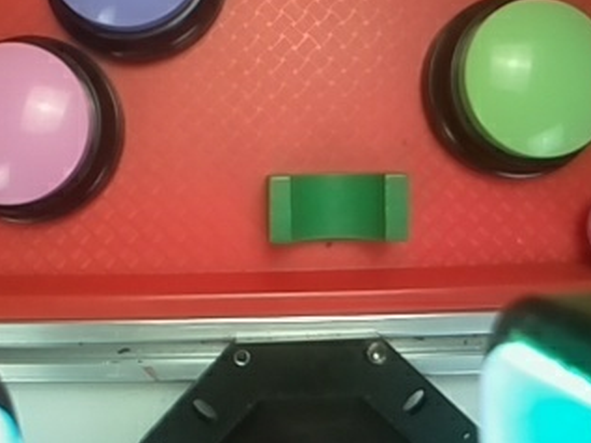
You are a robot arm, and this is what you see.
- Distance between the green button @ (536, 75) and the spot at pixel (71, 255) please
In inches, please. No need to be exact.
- They're about 9 in apart.
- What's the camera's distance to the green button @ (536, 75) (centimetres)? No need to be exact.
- 27 cm.
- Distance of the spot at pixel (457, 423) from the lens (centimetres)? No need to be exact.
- The depth is 28 cm.
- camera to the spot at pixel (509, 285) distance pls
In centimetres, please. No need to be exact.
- Looks like 29 cm.
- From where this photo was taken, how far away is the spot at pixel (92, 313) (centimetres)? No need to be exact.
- 27 cm from the camera.
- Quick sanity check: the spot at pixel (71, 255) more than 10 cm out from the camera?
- Yes
